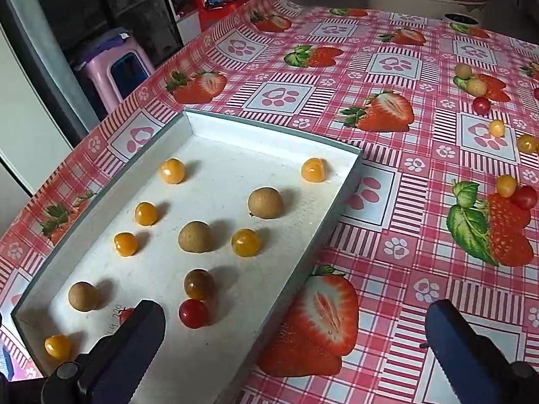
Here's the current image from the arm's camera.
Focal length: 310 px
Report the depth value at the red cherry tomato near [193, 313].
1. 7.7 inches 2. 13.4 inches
1
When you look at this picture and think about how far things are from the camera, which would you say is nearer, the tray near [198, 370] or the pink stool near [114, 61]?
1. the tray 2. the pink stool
1
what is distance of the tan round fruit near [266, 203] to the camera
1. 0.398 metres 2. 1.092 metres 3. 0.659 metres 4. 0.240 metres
4
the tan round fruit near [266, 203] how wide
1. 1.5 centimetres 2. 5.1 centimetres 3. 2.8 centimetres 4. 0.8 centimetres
3
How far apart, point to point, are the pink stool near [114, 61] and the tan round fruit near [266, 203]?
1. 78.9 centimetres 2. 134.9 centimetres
2
